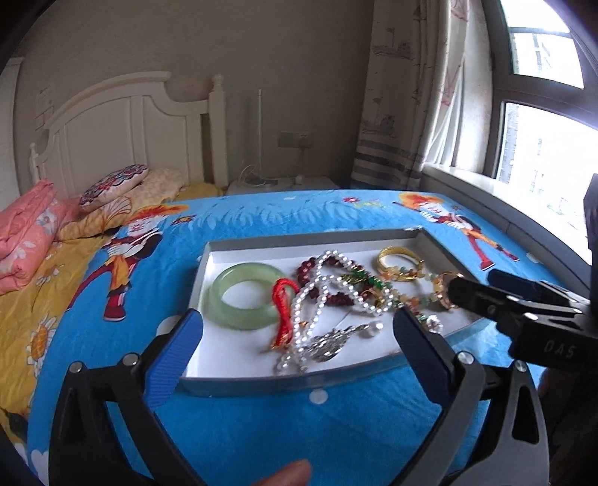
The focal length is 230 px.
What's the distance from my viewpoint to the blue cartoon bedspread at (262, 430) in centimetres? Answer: The blue cartoon bedspread at (262, 430) appears at a camera distance of 11.5 centimetres.
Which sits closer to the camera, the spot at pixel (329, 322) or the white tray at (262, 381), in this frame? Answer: The spot at pixel (329, 322) and the white tray at (262, 381) differ in depth, and the closer of them is the white tray at (262, 381).
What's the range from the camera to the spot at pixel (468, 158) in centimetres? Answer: Measured from the camera, the spot at pixel (468, 158) is 72.0 centimetres away.
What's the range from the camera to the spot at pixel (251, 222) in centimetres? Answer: The camera's distance to the spot at pixel (251, 222) comes out to 36.6 centimetres.
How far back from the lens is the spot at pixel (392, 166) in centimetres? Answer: From the viewpoint of this photo, the spot at pixel (392, 166) is 84.5 centimetres away.
